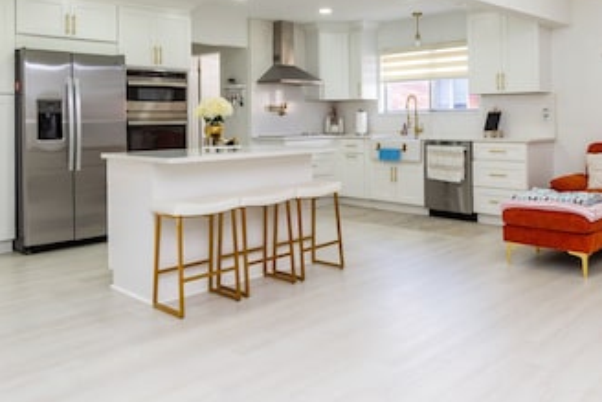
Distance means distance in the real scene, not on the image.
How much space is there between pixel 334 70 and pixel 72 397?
236 inches

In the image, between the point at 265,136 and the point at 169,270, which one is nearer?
the point at 169,270

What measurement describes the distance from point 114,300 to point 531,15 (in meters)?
4.19

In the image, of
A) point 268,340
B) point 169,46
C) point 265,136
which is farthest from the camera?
point 265,136

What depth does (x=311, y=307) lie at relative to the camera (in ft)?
11.9

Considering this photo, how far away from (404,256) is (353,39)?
156 inches

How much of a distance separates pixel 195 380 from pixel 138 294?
4.46ft

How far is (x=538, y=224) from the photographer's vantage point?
429 cm

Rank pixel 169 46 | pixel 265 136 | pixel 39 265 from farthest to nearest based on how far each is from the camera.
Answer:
pixel 265 136 > pixel 169 46 > pixel 39 265

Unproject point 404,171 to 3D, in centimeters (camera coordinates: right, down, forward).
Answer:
(123, -36, 688)

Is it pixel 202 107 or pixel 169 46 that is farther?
pixel 169 46

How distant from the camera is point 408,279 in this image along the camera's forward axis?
415 cm

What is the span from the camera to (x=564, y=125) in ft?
19.7

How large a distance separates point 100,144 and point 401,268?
295cm

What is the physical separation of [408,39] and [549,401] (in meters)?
5.89

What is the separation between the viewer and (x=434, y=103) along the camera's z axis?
24.2ft

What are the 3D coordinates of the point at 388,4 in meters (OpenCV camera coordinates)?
(0.99, -2.23, 6.40)

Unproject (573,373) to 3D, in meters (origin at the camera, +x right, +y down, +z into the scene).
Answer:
(1.20, 0.75, 2.62)

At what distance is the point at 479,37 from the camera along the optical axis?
6161 mm

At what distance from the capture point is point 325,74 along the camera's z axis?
7775mm

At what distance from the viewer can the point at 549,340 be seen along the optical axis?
3.00 meters

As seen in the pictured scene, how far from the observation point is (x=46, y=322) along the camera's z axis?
3485mm

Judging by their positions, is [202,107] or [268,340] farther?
[202,107]
